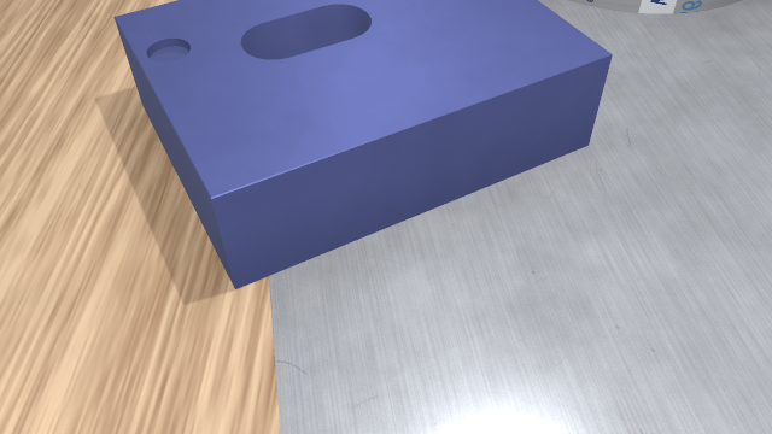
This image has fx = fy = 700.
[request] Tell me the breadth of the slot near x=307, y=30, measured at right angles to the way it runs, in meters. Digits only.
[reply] 0.04
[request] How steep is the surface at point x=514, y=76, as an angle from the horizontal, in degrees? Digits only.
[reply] 0
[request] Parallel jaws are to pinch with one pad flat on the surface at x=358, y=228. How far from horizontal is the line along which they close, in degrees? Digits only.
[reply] 0
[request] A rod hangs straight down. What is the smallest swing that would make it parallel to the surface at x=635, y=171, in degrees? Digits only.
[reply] 90
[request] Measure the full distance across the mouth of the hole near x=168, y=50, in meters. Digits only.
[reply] 0.02
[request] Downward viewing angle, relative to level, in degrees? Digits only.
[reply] 46
